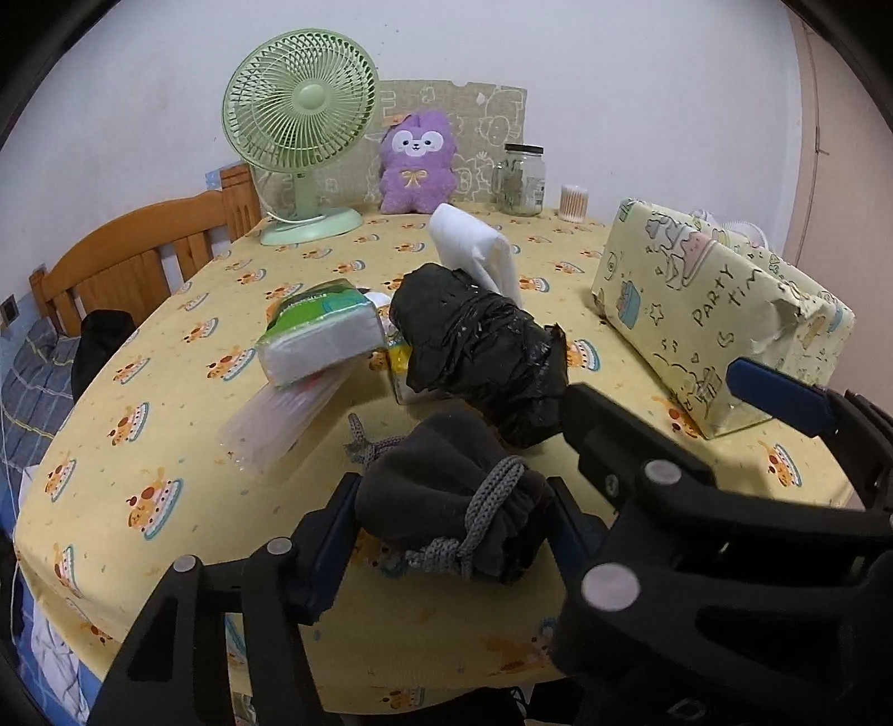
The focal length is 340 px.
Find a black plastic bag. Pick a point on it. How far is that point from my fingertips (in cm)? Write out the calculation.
Where the fingertips would meet: at (449, 480), depth ≈ 13.1 cm
Black plastic bag: at (479, 349), depth ≈ 13.1 cm
Ahead = object depth - fingertip depth = 13.1 - 13.1 = 0.0 cm
Right of the fingertips ≈ 1.1 cm
Down from the fingertips ≈ -5.1 cm
Straight-line distance = √(ahead² + right² + down²) = √(0.0² + 1.1² + (-5.1)²) = 5.2 cm
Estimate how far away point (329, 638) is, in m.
0.088
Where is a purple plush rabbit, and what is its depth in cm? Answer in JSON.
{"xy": [419, 147], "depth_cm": 49.4}
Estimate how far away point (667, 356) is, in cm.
18.3
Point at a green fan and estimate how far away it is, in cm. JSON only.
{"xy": [323, 114], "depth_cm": 30.7}
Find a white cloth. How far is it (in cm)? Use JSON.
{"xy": [466, 243], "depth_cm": 14.6}
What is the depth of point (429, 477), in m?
0.103
